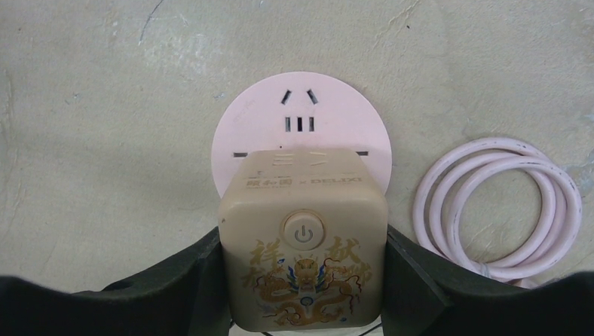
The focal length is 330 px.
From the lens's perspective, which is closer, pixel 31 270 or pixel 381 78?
pixel 381 78

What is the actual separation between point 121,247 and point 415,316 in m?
0.212

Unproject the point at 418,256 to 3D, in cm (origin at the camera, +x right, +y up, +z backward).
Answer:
(3.7, -2.7, -9.7)

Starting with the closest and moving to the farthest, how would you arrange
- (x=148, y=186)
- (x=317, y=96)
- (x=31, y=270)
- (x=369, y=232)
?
1. (x=369, y=232)
2. (x=317, y=96)
3. (x=148, y=186)
4. (x=31, y=270)

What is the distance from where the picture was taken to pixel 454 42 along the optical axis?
188 mm

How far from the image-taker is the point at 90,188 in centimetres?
22.4

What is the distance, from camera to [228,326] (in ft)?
0.416

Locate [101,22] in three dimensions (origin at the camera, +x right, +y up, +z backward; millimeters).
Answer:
(-116, 86, -199)

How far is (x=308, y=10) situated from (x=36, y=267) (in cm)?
25.9

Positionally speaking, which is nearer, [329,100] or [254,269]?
[254,269]

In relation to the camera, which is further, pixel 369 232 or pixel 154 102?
pixel 154 102

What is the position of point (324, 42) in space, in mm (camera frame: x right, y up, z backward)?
(16, 74, -193)

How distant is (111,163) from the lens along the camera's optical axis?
219mm

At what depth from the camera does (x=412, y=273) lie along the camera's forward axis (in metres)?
0.091

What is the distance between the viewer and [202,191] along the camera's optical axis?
21.9 centimetres

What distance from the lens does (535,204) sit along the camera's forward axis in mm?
207

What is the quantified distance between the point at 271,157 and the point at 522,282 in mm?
195

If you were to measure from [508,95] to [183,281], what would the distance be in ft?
0.671

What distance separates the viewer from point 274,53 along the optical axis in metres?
0.196

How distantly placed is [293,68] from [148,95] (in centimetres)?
9.1

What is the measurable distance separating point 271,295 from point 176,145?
0.136m

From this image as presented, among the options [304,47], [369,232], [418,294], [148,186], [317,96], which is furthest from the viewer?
[148,186]

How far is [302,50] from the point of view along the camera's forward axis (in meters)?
0.195
